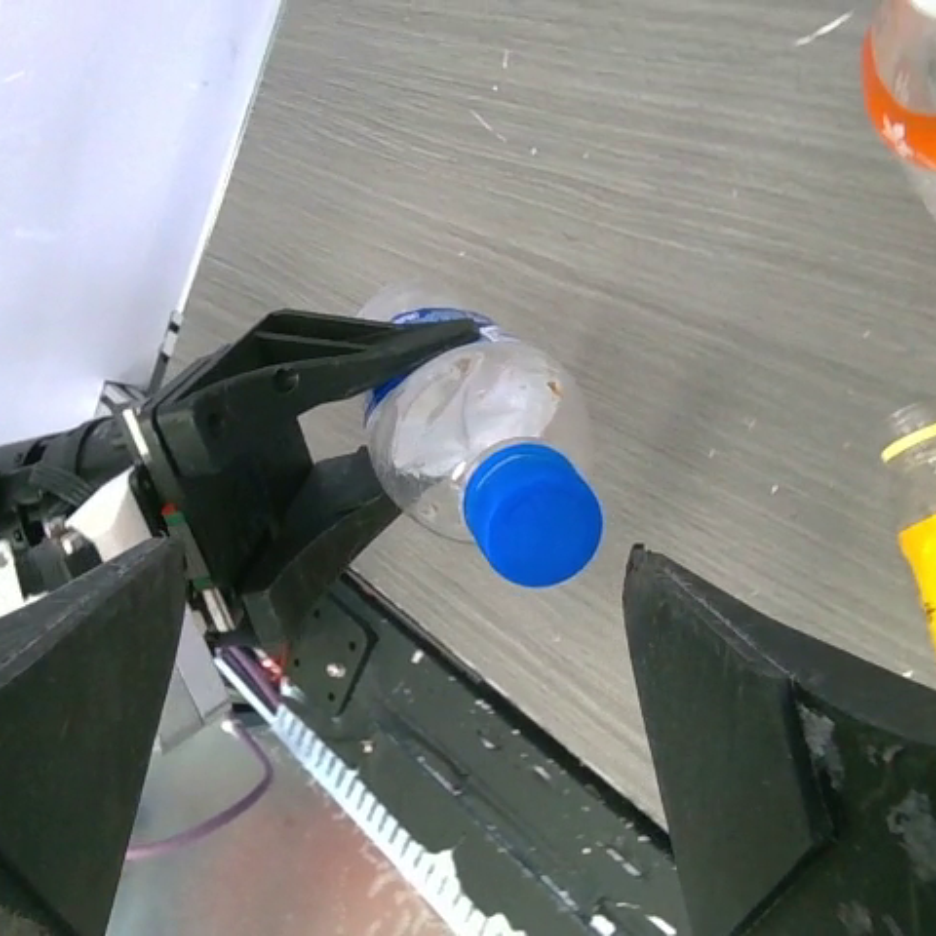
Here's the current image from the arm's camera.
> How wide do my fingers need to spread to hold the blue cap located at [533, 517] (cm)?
2.9
